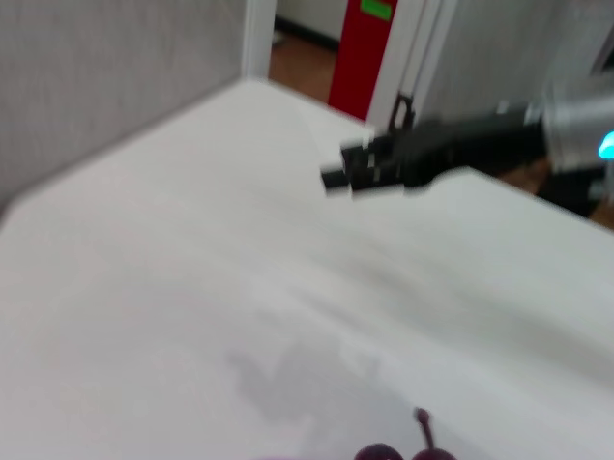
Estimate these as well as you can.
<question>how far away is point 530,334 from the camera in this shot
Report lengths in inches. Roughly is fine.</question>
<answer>26 inches</answer>
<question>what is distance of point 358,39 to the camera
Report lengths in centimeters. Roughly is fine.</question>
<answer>180 centimeters</answer>
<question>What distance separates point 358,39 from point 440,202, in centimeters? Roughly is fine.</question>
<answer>113 centimeters</answer>
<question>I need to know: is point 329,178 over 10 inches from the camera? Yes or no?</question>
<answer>yes</answer>
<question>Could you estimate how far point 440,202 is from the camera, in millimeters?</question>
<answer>811 millimeters</answer>
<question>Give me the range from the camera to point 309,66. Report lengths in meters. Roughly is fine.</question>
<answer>2.70 meters</answer>
